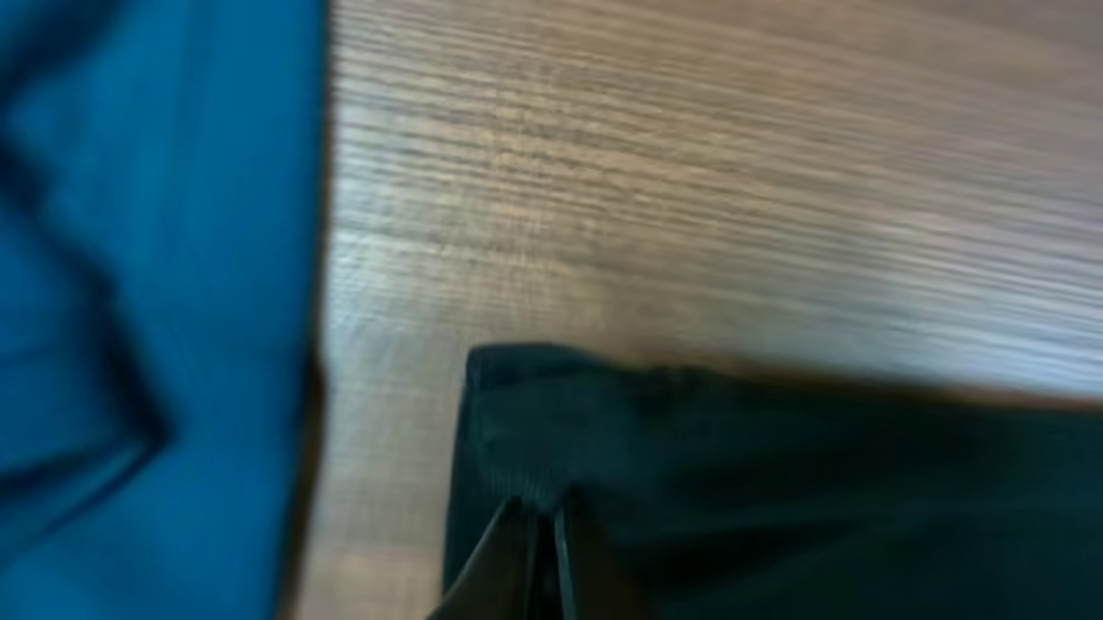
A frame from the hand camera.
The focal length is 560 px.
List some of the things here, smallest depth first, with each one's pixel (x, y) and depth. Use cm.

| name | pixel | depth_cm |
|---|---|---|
| blue cloth | [161, 159] | 10.7 |
| dark green cloth | [721, 496] | 13.0 |

